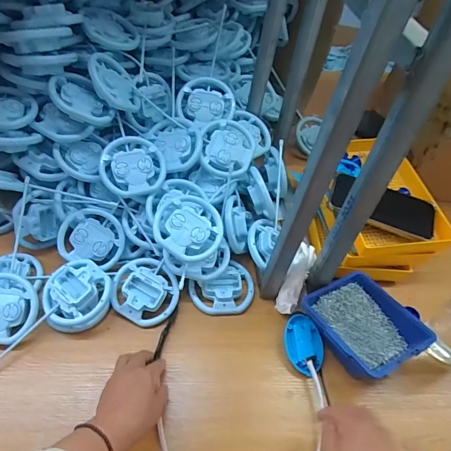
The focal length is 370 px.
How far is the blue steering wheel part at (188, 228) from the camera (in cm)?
55.2
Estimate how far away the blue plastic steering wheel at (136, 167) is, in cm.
58.5
